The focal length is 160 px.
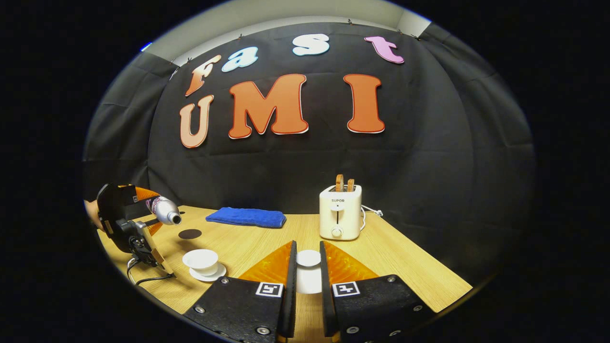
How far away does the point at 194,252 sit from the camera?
21.2 cm

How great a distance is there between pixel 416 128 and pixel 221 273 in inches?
32.52

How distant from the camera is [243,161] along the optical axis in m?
0.643

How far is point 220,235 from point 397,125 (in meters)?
0.823

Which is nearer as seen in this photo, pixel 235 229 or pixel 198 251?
pixel 198 251

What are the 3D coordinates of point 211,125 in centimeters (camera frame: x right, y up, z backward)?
(-47.5, 26.9, -63.6)

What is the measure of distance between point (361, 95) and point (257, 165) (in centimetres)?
55.0

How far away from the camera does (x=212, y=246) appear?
341 mm

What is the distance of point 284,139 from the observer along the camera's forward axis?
1.973 ft

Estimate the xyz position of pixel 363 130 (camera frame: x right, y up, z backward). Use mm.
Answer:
(227, 185, -546)

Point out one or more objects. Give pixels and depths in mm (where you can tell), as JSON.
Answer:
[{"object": "teacup lid", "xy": [308, 258]}, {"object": "light wooden table", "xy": [391, 267], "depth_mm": 223}]

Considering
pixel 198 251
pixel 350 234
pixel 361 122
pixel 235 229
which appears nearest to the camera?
pixel 198 251

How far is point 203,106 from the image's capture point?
0.628 metres

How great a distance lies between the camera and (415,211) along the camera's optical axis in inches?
21.44

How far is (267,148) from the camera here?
620 mm

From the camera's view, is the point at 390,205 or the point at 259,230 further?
the point at 390,205

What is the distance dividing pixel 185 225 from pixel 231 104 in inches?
25.98

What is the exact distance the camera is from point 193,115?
644 millimetres
